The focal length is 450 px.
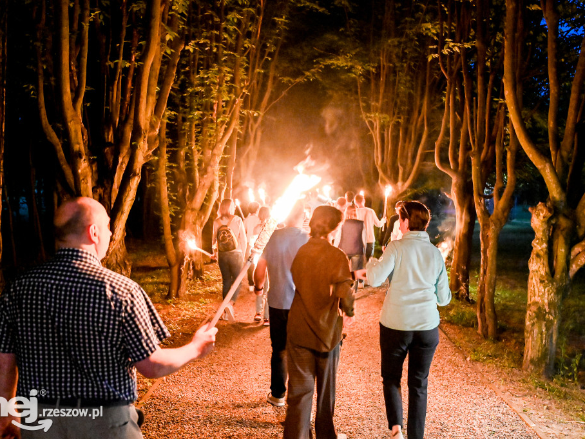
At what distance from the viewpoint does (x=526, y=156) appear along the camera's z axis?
14.1 meters

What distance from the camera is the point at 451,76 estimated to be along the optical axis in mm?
10985

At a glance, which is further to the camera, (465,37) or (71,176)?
(465,37)

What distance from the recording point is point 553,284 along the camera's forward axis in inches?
255

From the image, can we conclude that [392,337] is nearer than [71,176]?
Yes

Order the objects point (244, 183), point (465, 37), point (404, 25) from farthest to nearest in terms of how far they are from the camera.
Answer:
point (244, 183) > point (404, 25) > point (465, 37)

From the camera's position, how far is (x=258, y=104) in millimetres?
19889

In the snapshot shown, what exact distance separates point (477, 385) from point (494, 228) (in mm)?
3215

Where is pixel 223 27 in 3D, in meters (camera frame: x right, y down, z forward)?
(-1.77, -4.92, 11.61)

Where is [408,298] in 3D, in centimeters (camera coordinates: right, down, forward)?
(110, 75, 424)

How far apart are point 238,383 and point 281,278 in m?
1.93

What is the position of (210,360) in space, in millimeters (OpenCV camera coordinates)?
(-1275, 2187, 7066)

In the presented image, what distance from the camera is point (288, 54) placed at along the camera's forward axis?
20.2 meters

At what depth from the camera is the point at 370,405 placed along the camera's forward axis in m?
5.47

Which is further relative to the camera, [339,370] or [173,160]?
[173,160]

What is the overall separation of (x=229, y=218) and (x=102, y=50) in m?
4.06

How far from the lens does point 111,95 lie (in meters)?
8.36

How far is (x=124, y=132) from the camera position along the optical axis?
6.85 m

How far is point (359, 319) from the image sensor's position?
9.58 meters

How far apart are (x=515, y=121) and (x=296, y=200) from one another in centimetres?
408

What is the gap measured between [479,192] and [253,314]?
210 inches

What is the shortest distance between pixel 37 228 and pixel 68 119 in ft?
39.8

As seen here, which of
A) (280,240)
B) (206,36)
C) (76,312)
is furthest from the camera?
(206,36)
